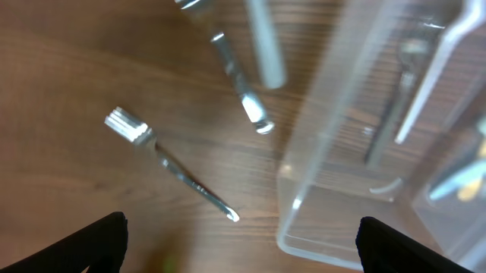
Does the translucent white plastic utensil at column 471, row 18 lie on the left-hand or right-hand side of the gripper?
right
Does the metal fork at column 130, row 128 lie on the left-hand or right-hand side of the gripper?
left
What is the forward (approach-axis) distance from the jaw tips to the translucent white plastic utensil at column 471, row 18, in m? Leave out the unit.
0.176
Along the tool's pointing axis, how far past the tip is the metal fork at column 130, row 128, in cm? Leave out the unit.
17.7
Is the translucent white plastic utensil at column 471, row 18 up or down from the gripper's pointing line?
up
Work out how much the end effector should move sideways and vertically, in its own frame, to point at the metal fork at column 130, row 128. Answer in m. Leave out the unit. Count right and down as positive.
[-0.124, 0.039]
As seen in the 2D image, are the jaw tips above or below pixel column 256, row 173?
below
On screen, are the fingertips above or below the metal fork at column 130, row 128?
below
